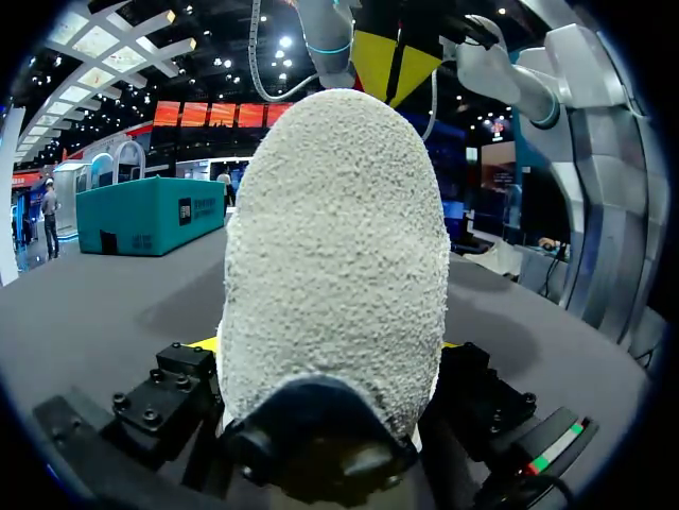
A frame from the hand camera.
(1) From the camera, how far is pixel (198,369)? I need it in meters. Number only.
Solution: 0.057
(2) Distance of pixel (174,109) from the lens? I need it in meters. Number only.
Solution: 3.809
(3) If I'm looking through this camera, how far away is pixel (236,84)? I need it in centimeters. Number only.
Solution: 410.4
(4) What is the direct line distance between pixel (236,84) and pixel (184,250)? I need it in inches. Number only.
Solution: 239.8
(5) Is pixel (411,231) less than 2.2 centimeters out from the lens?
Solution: No
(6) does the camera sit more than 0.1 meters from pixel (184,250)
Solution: Yes
